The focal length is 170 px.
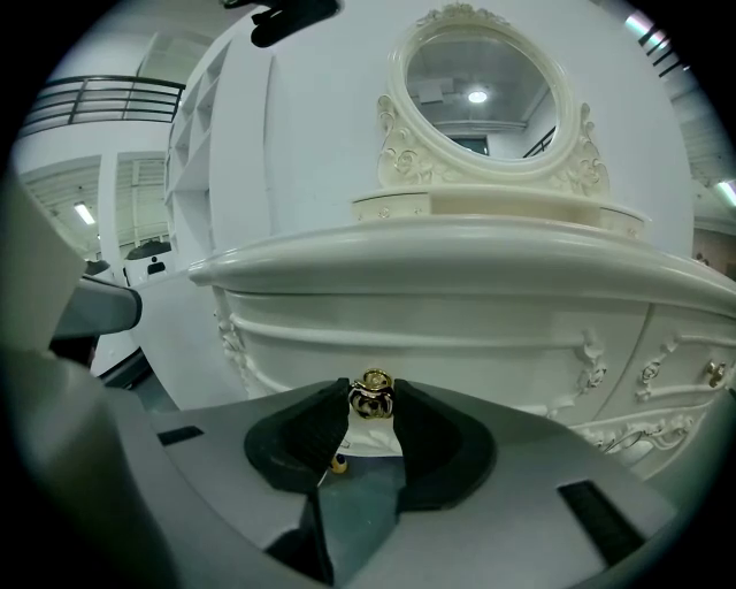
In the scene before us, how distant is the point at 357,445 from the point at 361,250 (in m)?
0.185

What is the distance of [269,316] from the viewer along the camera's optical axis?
0.120m

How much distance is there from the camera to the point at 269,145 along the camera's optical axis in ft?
1.764

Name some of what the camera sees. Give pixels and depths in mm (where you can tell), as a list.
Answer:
- small gold knob (370,396): 94 mm
- oval mirror (476,88)

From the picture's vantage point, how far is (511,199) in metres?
0.259

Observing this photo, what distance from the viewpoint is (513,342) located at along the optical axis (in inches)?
3.28

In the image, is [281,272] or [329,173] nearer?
[281,272]

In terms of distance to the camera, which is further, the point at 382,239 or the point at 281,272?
the point at 281,272

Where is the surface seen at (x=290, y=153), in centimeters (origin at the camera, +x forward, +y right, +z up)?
(52.2, -30.7, 54.6)

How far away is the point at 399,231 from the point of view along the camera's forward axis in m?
0.064

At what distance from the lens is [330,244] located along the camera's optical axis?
7.2 centimetres

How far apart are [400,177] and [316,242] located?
0.444 m

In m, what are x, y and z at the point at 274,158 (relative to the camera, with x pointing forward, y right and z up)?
(0.552, -0.396, 0.567)

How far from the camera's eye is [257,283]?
110mm

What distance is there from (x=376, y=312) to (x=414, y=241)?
0.162 ft

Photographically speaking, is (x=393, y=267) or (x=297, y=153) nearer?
(x=393, y=267)

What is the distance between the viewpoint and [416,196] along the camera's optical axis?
1.012 feet

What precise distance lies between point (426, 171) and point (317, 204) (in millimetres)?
370
